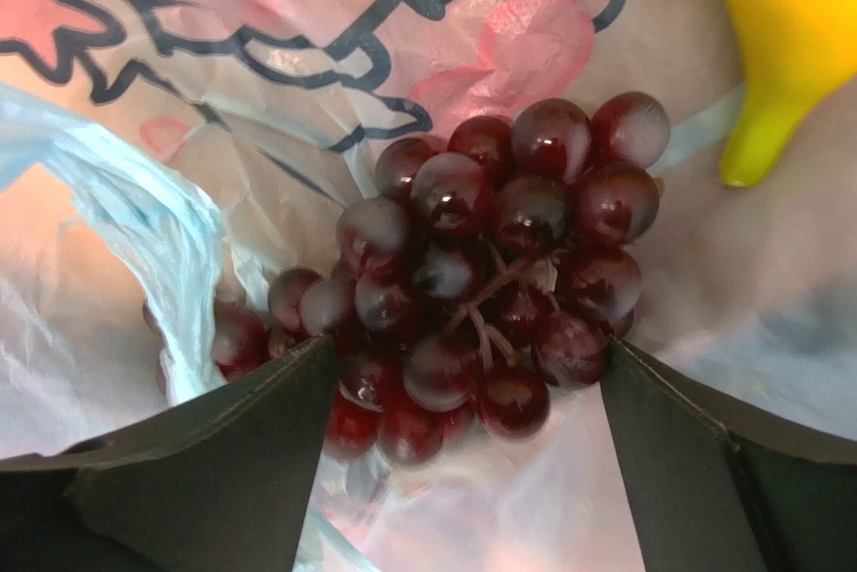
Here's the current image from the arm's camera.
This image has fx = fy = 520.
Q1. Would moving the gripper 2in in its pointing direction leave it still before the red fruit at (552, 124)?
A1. No

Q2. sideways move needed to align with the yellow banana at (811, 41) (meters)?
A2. 0.07m to the right

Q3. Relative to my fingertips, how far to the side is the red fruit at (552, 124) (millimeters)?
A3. 19mm to the right

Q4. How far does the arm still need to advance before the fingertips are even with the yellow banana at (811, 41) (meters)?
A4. About 0.03m

